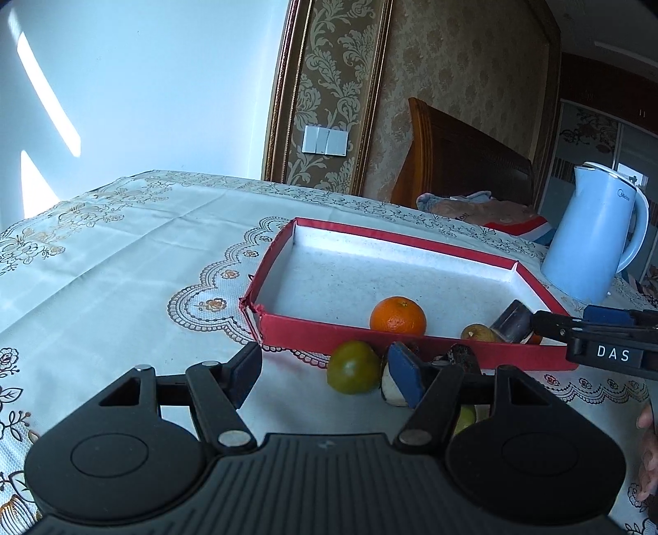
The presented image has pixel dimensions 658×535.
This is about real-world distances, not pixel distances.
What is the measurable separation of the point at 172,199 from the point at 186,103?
0.446 metres

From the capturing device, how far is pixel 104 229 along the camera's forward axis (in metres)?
0.335

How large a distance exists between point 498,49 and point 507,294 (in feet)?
6.517

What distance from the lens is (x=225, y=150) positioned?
0.833 meters

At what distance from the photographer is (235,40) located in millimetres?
674

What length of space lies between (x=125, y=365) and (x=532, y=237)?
1744 mm

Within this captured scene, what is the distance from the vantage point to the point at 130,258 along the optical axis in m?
0.284

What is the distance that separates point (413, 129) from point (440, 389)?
1.311 meters

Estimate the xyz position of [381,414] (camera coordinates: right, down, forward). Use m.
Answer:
(0.035, 0.087, 0.176)

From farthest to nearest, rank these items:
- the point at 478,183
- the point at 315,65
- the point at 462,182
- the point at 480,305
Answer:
1. the point at 478,183
2. the point at 462,182
3. the point at 315,65
4. the point at 480,305

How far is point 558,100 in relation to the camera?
2207mm

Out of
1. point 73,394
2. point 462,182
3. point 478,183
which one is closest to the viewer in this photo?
point 73,394

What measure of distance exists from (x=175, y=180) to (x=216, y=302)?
1.540 feet

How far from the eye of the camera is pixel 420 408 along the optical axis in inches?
2.84

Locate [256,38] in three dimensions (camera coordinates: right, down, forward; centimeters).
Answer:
(-20.5, -69.2, 69.4)

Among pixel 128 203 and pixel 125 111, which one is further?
pixel 125 111

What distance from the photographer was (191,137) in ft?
2.523

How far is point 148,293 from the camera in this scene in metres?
0.240

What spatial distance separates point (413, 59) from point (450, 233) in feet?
3.297

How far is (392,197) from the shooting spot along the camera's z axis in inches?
51.95

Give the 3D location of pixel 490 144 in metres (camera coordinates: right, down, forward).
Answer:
(1.020, -0.801, 1.595)

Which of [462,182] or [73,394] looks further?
[462,182]

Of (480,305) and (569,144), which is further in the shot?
(569,144)
